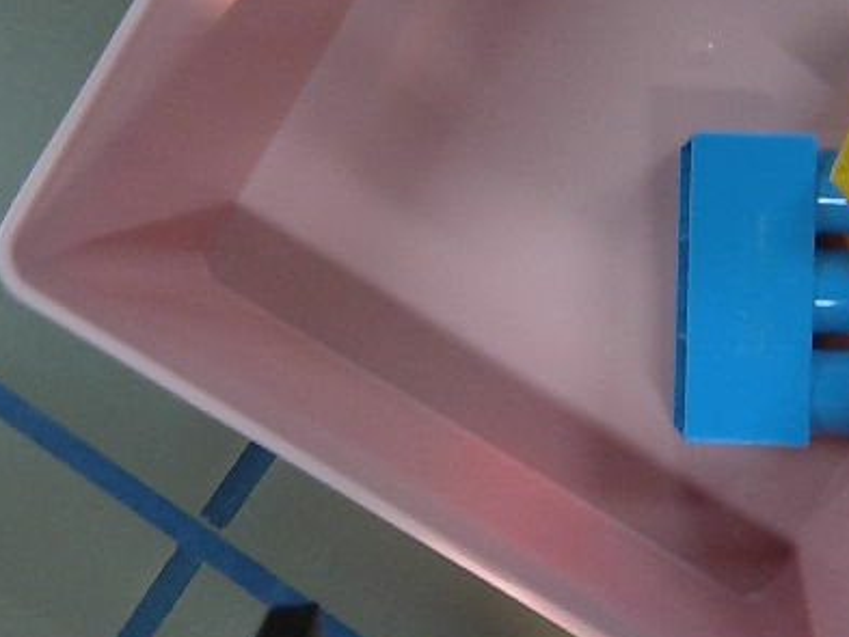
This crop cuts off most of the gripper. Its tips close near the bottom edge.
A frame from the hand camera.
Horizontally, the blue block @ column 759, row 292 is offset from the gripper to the right.
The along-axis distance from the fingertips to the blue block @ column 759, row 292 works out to 161mm.
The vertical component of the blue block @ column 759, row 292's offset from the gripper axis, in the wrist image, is 30mm up.
